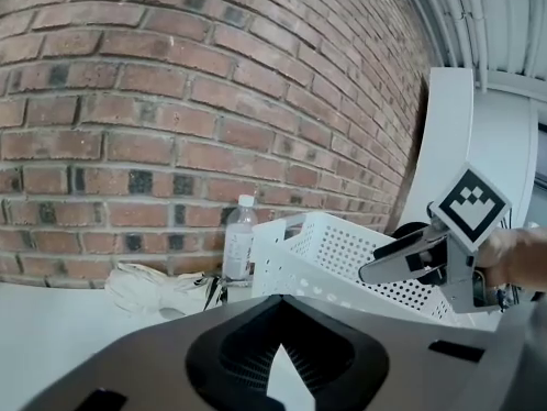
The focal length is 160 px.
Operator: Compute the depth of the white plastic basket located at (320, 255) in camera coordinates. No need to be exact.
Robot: 40 centimetres
